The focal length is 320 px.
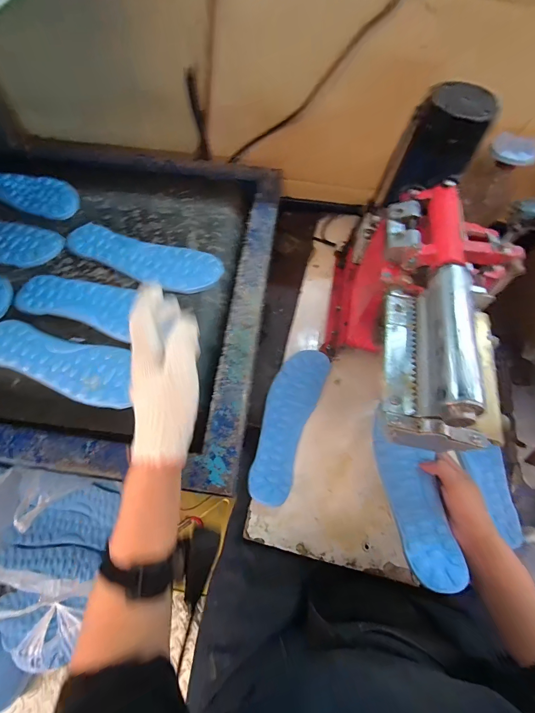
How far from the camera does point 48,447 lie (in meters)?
0.38

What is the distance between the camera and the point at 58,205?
0.57 metres

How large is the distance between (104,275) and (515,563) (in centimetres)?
66.4

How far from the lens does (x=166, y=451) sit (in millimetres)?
261

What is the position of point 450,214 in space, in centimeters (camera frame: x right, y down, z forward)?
(21.3, -16.4, 39.5)

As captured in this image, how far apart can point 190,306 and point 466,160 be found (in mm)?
421

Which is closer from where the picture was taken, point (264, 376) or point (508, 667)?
point (508, 667)

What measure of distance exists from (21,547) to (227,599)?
51.5cm

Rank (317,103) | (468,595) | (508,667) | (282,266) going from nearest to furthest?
1. (508,667)
2. (468,595)
3. (317,103)
4. (282,266)

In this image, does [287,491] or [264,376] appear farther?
[264,376]

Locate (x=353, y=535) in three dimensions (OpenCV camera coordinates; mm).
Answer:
(123, 261, 452)

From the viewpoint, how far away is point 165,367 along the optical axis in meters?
0.27

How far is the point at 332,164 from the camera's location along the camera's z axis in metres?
0.62

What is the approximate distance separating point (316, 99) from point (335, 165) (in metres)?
0.10

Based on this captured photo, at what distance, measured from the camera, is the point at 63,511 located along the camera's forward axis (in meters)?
0.67

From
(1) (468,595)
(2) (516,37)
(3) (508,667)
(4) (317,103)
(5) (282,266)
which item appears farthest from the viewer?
(5) (282,266)

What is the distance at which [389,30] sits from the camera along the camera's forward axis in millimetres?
460

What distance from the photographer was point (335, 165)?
61.5 cm

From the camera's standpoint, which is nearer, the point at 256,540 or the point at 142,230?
the point at 256,540

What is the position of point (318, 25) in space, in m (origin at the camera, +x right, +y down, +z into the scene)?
(0.069, -0.461, 0.481)

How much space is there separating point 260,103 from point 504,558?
2.429ft

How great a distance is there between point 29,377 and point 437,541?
0.56 meters

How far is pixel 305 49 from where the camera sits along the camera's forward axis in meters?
0.51
